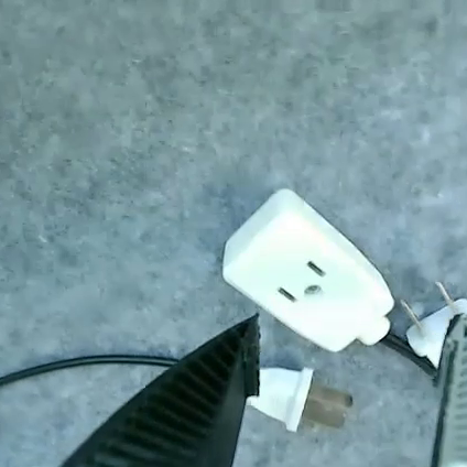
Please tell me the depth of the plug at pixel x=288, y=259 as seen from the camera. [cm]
I'd estimate 14.0 centimeters.
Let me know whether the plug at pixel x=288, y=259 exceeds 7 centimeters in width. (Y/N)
N.
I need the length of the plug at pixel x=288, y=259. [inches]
Estimated 2.2 inches.
